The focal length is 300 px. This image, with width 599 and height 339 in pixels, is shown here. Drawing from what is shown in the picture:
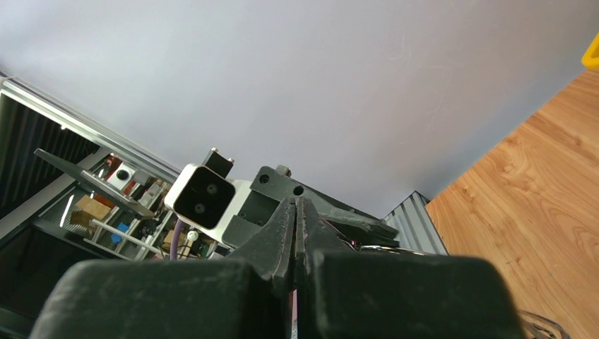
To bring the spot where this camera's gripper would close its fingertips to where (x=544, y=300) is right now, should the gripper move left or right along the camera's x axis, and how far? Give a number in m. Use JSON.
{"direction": "right", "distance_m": 0.319}

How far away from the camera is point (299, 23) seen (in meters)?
0.546

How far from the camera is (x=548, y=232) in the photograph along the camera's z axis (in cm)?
41.7

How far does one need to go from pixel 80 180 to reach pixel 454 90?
749 mm

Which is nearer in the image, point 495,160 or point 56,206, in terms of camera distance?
point 495,160

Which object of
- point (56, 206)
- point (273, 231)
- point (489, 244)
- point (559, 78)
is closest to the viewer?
point (273, 231)

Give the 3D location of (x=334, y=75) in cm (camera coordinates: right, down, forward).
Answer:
(7.4, -18.0, 58.9)

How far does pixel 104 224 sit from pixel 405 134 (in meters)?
4.357

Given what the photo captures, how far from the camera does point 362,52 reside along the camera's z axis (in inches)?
22.23

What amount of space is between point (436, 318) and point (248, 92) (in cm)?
62.1

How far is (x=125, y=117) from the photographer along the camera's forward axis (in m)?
0.662

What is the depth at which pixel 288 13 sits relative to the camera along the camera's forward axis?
53.8 cm

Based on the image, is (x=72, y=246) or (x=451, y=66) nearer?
(x=451, y=66)

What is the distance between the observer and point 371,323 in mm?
30

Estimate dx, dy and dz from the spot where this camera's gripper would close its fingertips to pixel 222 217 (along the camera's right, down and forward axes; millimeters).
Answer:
(-54, 23, 99)

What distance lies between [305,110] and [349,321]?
24.18 inches

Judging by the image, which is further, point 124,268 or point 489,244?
point 489,244

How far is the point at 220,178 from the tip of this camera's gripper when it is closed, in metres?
0.116

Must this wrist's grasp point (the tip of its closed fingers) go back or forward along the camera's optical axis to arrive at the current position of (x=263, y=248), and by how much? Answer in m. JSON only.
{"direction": "back", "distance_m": 0.065}

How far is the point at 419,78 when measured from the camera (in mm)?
580

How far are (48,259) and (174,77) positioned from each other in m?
4.679

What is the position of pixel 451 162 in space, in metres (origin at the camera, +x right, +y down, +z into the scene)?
(0.343, -0.011, 0.666)

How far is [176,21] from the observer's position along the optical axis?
21.82 inches

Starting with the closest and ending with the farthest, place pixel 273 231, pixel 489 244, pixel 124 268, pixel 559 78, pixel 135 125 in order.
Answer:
1. pixel 124 268
2. pixel 273 231
3. pixel 489 244
4. pixel 559 78
5. pixel 135 125

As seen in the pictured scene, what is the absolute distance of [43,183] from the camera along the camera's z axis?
4013mm

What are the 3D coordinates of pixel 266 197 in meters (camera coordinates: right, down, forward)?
(-0.022, 0.022, 0.224)

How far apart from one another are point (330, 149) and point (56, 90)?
0.599 meters
